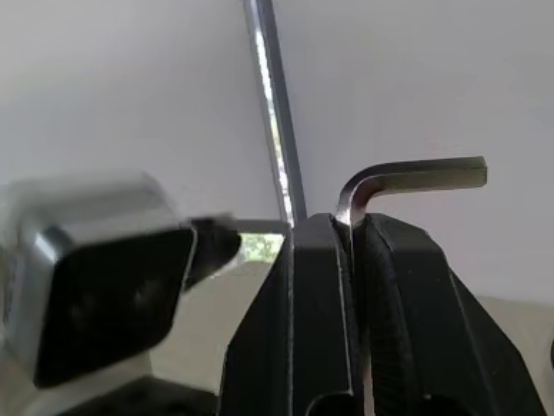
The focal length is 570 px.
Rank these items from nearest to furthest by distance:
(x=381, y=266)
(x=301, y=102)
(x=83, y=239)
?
(x=381, y=266) < (x=83, y=239) < (x=301, y=102)

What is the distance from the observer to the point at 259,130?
104.1 cm

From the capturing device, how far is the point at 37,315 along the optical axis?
123 millimetres

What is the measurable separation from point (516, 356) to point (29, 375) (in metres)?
0.108

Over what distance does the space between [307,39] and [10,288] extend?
0.852m

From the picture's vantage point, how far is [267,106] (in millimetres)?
1013

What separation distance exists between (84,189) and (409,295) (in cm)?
9.0

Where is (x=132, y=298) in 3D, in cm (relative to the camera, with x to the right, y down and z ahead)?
(-3.6, 2.2, 14.1)

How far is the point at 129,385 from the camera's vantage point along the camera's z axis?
0.153 metres

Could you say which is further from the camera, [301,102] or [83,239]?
[301,102]

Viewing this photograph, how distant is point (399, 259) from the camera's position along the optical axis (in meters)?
0.075

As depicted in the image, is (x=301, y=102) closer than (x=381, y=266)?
No

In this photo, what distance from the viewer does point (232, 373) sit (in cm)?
6.5

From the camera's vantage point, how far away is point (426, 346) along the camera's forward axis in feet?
0.208

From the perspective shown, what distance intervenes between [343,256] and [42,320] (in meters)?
0.076

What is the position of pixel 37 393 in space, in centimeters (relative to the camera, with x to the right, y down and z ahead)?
(-5.9, 4.6, 14.0)

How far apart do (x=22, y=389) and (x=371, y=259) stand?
10.1 cm

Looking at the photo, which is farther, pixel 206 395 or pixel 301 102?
pixel 301 102

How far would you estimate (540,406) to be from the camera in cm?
6.2

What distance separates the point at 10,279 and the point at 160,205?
1.53 inches

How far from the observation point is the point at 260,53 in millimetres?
989

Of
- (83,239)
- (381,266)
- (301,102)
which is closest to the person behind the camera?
(381,266)

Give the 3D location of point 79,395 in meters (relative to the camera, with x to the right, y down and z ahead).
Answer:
(-0.050, 0.048, 0.144)
